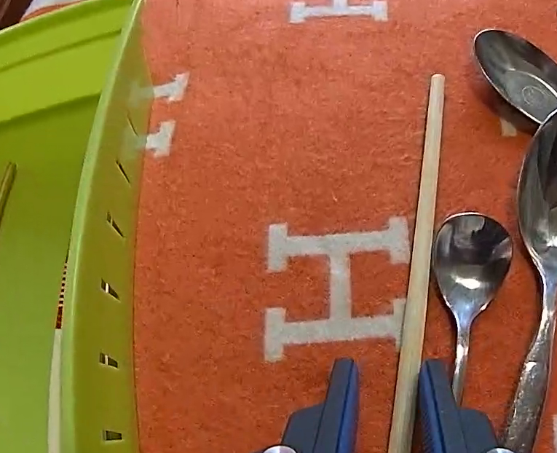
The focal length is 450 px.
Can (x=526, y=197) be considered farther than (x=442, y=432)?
Yes

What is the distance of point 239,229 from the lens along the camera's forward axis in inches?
5.89

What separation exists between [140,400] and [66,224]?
72 millimetres

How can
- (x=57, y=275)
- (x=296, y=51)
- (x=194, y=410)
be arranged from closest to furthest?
(x=194, y=410) < (x=57, y=275) < (x=296, y=51)

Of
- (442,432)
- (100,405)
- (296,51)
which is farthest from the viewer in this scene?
(296,51)

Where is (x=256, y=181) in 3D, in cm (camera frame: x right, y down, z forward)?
(-0.8, -1.6, 15.7)

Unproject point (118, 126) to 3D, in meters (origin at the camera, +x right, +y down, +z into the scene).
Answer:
(-0.052, -0.032, 0.135)

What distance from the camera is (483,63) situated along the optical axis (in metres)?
0.159

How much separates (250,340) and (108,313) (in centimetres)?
4.4

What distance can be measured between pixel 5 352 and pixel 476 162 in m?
0.188

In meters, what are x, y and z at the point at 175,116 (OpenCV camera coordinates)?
(-0.043, -0.044, 0.175)

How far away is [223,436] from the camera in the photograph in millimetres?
121

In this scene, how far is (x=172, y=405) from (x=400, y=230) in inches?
3.61

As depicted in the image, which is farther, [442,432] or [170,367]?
[170,367]

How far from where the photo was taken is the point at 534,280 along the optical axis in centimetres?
12.9

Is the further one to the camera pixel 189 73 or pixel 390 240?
pixel 189 73

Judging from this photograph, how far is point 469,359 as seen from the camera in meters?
0.121

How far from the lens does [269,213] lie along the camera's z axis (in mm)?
151

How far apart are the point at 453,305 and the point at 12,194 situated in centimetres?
17.9

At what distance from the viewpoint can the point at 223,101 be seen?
17.6cm

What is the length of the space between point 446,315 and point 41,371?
138mm

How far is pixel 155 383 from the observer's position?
13.0 centimetres

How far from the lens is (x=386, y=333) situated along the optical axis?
0.128m
